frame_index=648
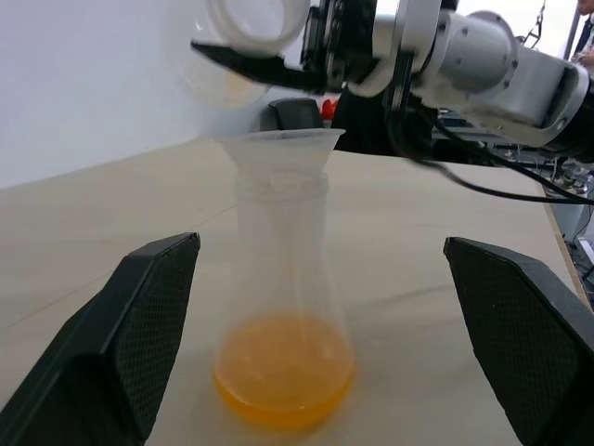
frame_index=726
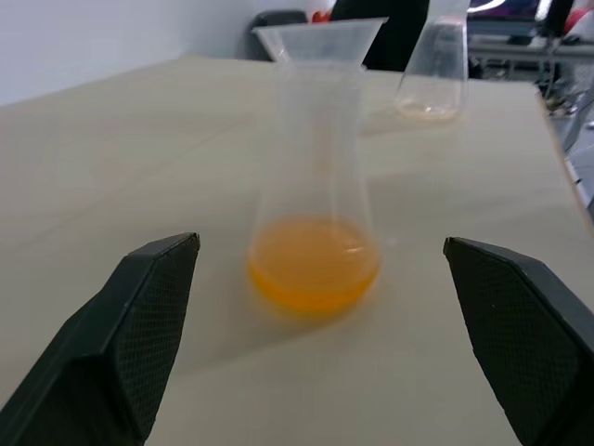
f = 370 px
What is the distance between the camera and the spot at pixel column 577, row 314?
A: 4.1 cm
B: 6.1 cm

B

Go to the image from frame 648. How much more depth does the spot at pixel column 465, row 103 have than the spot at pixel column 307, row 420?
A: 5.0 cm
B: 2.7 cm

A

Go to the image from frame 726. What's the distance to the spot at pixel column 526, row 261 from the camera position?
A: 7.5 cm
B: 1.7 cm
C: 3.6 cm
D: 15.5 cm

A

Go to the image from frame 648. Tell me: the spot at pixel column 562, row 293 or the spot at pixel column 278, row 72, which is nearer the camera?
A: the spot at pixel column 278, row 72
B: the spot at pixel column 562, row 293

B

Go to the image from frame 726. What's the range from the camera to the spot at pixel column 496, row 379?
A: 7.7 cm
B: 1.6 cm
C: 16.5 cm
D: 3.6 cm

A

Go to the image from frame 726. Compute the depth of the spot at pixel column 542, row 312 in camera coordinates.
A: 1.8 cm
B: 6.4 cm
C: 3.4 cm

B

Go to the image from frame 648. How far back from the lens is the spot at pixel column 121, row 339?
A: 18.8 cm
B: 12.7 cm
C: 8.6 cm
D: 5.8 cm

D

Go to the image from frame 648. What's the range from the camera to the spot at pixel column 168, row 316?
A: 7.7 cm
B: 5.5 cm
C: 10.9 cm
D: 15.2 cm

A

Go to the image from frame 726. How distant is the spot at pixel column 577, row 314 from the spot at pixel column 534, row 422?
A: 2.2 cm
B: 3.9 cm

A

